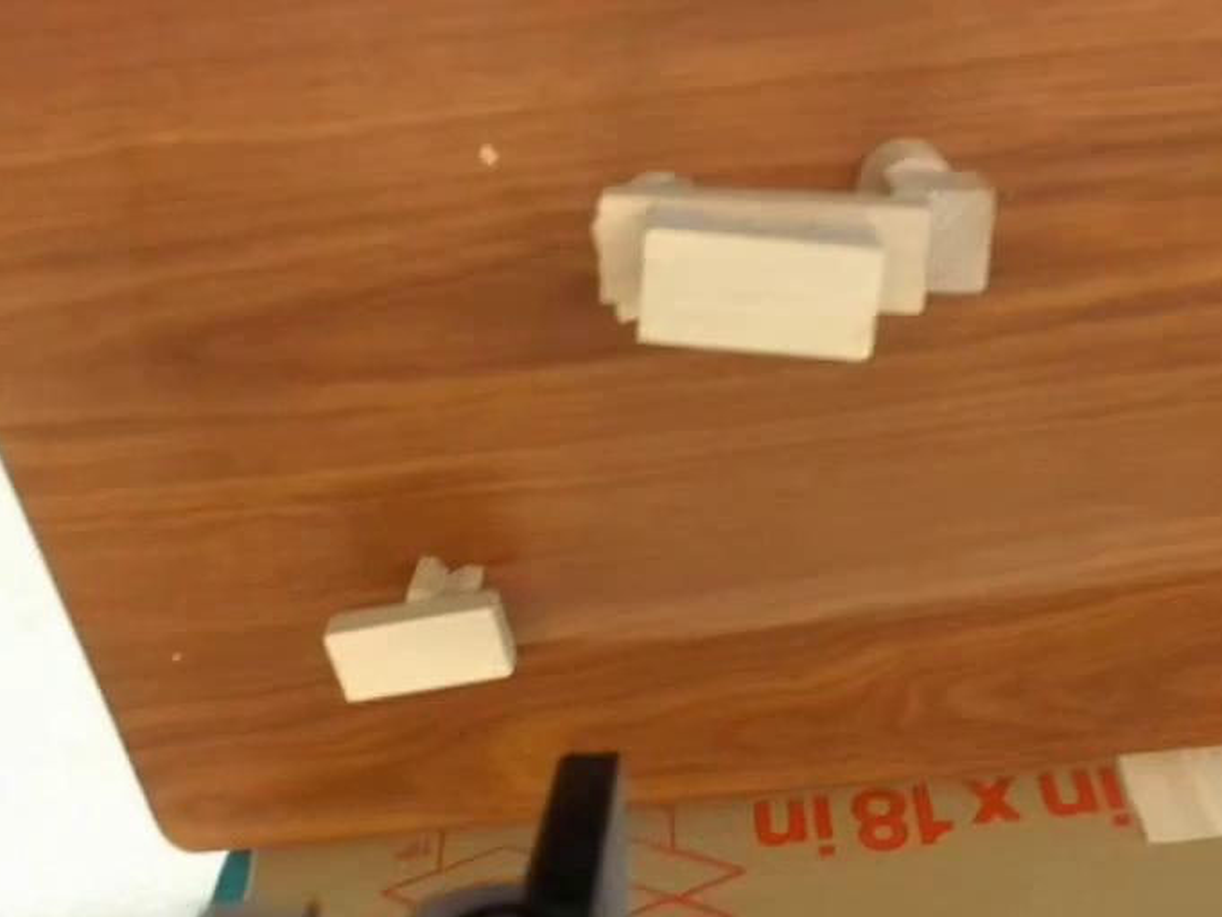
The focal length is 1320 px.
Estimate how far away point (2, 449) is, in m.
0.451
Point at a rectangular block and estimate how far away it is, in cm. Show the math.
Location: (429, 643)
Edges: (331, 661), (508, 630)
Size in pixels = sqrt((508 - 331)**2 + (661 - 630)**2) = 180 px
Physical size ~ 6.2 cm
Depth = focal length * physical size / size in pixels = 1320 * 6.2 / 180 = 45.5 cm
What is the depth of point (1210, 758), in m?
0.548
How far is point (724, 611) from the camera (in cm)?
49.6
